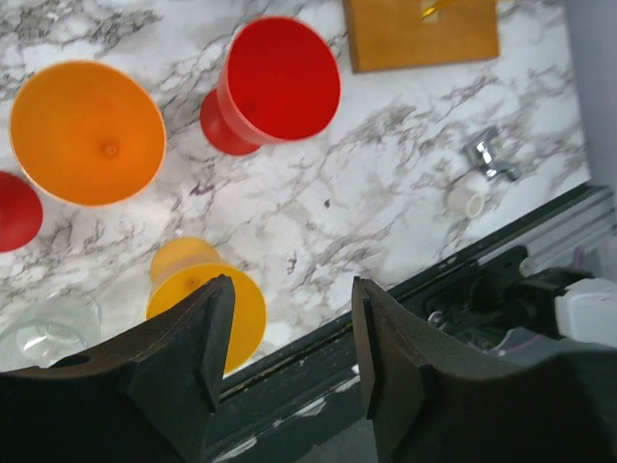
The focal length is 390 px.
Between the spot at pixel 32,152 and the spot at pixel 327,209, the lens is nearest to the spot at pixel 32,152.
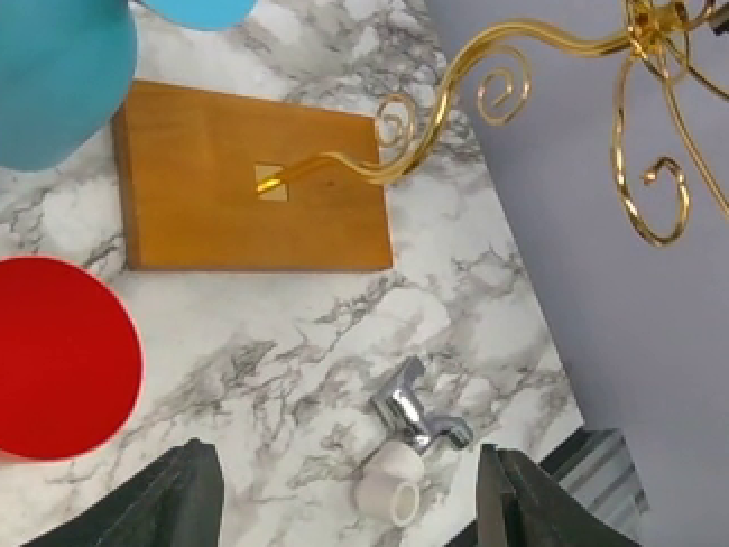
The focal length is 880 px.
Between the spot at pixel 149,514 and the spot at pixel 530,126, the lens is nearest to the spot at pixel 149,514.
